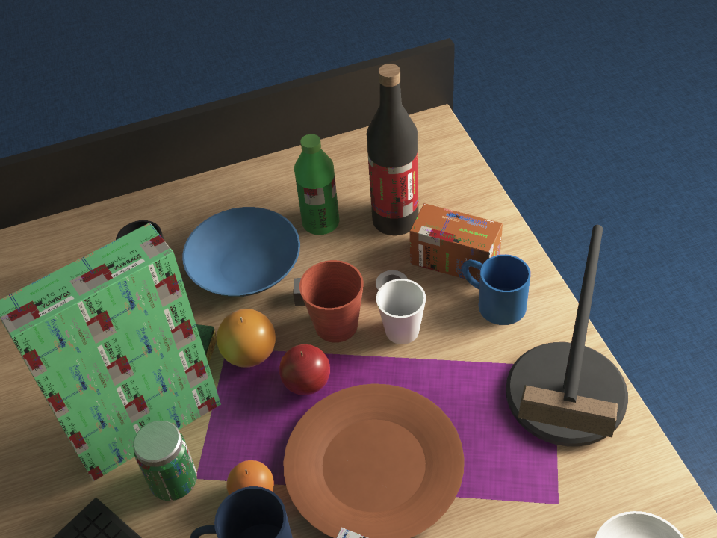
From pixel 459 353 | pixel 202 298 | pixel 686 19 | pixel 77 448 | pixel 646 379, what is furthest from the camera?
pixel 686 19

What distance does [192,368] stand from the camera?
1.25 m

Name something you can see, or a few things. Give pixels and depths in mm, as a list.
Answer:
- bottle (316,187): 1462 mm
- mug (503,279): 1431 mm

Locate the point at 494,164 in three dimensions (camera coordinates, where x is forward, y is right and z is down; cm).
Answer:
(292.9, 41.7, -32.3)

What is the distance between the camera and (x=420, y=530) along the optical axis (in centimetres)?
118.8

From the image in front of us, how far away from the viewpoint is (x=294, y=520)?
1224 mm

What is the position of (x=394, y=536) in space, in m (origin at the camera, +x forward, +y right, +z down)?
(1.185, 0.045, 0.333)

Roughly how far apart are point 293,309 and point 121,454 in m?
0.34

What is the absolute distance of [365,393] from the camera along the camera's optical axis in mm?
1326

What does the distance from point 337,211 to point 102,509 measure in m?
0.59

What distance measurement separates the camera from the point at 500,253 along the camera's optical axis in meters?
1.49

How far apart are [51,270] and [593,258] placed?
87.9cm

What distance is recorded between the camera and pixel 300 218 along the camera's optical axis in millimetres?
1570

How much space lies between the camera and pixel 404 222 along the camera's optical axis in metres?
1.51

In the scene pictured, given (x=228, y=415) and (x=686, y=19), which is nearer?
(x=228, y=415)

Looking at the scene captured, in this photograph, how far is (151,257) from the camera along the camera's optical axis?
1091 mm

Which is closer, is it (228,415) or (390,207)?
(228,415)

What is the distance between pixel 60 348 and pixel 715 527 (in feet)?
2.70
